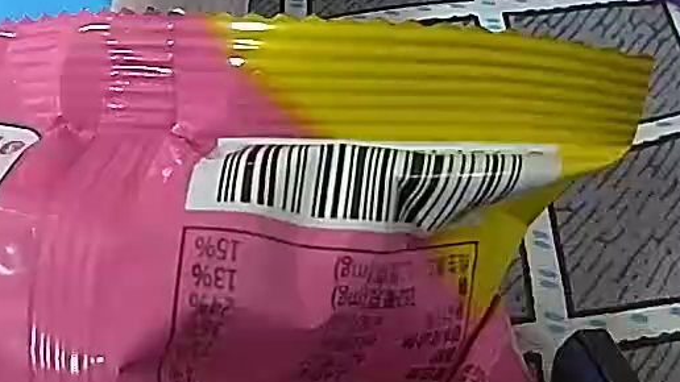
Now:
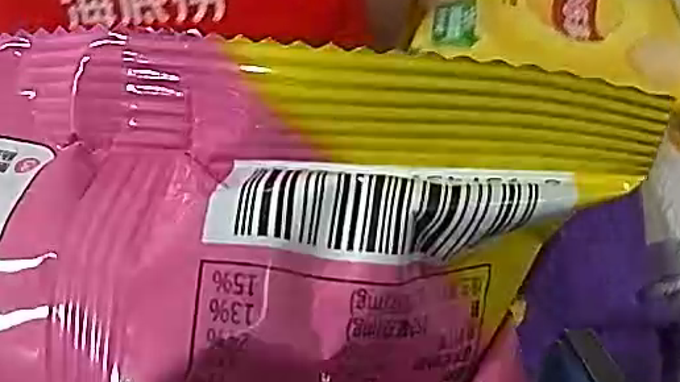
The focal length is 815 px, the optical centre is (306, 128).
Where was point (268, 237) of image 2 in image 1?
moved
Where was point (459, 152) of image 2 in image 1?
moved
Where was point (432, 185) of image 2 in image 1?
moved
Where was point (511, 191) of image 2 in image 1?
moved
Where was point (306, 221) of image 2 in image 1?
moved
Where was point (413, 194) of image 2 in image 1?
moved
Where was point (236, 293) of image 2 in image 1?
moved
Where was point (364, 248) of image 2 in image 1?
moved
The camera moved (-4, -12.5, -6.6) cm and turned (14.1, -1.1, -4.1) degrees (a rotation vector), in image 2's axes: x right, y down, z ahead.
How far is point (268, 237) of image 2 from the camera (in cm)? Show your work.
Match in image 1: it moved, so can't triangulate
Depth by eye ≈ 7.8 cm
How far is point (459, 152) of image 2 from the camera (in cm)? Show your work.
Match in image 1: it moved, so can't triangulate
Depth by eye ≈ 8.3 cm
